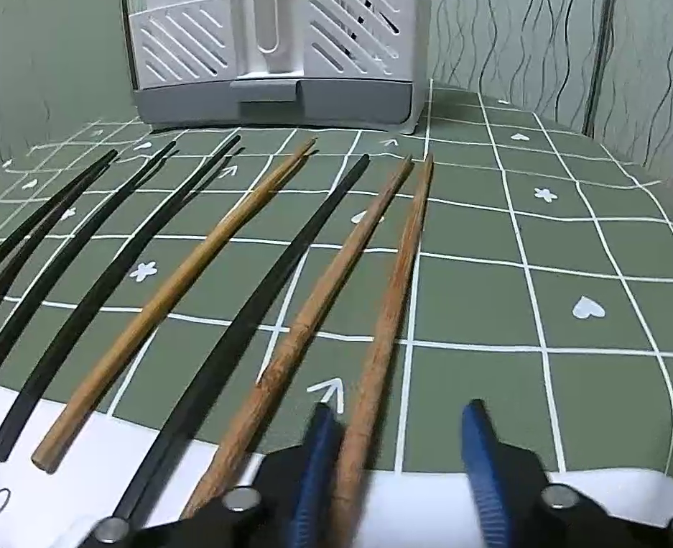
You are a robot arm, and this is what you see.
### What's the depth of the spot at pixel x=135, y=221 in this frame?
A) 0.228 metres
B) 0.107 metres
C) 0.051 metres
A

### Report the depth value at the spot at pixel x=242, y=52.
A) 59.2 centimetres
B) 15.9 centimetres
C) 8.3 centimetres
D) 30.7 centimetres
D

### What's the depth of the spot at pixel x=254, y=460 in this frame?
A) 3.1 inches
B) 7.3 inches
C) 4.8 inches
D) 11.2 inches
C

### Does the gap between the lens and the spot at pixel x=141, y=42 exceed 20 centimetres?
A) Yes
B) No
A

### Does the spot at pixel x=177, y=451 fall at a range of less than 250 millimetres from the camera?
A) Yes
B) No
A

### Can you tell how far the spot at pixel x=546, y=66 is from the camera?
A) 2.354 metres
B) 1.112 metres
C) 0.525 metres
C

